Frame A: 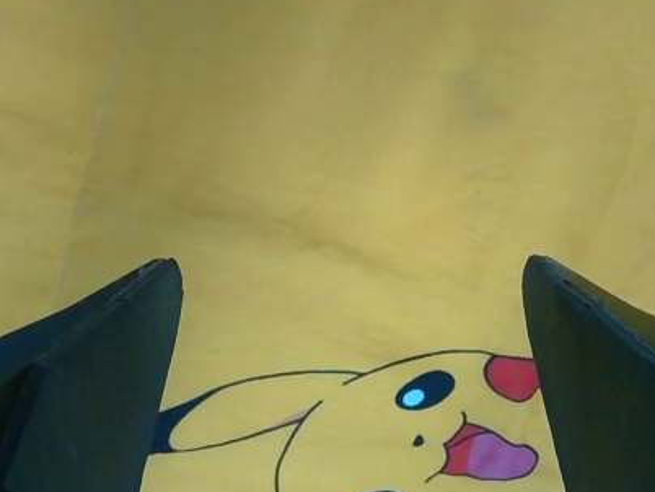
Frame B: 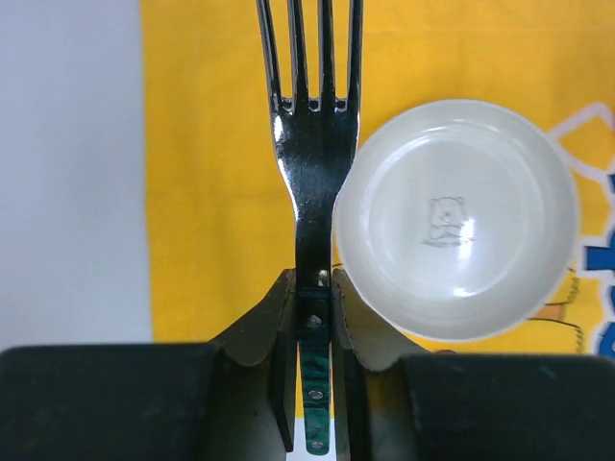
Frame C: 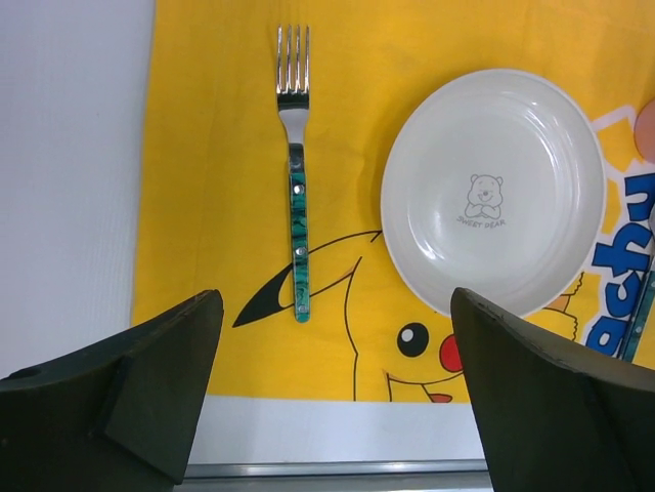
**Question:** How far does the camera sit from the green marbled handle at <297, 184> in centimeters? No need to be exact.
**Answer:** 29cm

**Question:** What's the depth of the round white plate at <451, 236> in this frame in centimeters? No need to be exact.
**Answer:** 33cm

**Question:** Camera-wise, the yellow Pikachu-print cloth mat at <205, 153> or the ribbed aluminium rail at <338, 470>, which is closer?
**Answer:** the yellow Pikachu-print cloth mat

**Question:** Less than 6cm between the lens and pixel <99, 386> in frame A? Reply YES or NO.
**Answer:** NO

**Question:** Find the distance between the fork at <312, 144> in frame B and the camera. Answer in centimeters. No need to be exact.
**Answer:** 11cm

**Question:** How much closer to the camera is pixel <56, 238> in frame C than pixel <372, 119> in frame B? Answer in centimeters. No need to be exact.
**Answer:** 5cm

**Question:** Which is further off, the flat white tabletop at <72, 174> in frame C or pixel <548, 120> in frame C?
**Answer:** pixel <548, 120> in frame C

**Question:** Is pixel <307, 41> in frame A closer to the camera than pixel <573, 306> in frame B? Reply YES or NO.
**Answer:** YES

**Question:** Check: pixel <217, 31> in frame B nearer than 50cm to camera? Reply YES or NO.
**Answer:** YES

